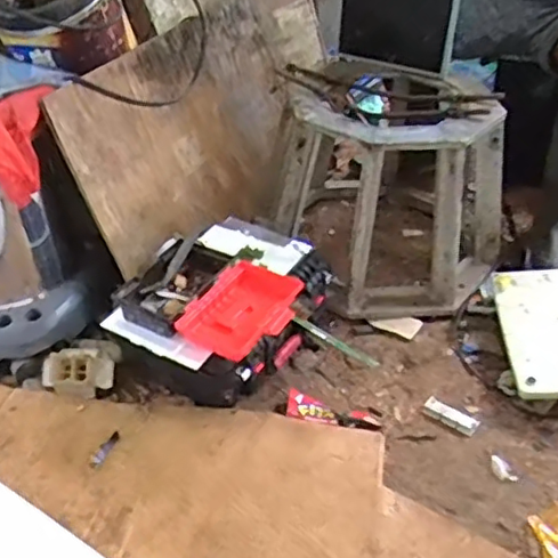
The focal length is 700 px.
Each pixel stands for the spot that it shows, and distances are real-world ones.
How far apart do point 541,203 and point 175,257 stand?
858mm

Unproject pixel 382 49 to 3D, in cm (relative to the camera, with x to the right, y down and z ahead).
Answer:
(20.8, -46.8, 144.4)

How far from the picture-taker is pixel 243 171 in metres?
1.598

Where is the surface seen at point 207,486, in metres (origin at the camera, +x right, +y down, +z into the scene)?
(-0.108, 0.307, 1.038)

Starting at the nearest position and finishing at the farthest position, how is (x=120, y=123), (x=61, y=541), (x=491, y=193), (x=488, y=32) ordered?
(x=61, y=541) → (x=120, y=123) → (x=491, y=193) → (x=488, y=32)

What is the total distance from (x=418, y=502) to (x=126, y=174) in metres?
0.765

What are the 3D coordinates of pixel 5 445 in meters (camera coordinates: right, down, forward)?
(-0.458, 0.279, 1.137)

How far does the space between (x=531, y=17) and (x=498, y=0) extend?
104mm

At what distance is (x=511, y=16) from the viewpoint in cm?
156.0

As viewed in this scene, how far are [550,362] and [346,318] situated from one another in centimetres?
36.0

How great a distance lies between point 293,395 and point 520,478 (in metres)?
0.367

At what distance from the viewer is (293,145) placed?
4.339 ft

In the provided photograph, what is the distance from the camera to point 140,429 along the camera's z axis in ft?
3.778

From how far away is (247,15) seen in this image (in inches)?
62.59

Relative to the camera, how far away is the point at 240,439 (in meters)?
1.108

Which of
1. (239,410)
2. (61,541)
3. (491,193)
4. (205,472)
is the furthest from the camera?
(491,193)

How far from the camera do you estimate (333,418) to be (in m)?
1.174

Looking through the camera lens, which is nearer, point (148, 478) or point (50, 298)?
point (148, 478)

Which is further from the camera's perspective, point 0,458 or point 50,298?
point 50,298

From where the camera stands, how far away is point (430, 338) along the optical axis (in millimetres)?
1363

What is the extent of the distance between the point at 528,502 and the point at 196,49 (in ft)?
3.378

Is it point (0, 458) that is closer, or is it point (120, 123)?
point (0, 458)

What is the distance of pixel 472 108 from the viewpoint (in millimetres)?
1343
